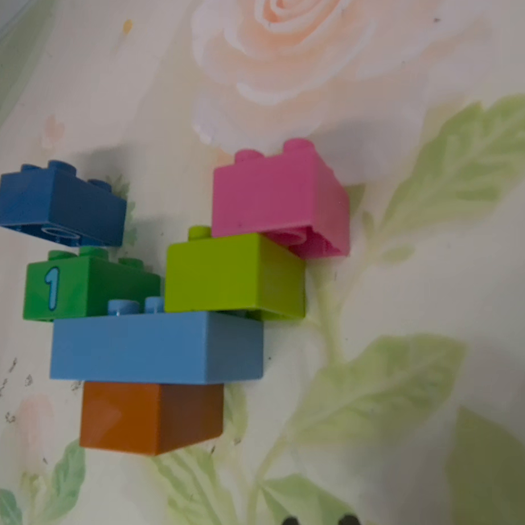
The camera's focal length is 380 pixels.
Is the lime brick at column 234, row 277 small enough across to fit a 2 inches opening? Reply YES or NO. YES
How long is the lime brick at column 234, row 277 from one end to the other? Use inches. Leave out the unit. 1.7
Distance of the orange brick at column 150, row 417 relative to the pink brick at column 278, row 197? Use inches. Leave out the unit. 2.7
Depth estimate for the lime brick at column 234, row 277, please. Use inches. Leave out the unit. 4.2
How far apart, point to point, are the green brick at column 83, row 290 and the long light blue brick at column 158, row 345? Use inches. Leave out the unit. 1.5
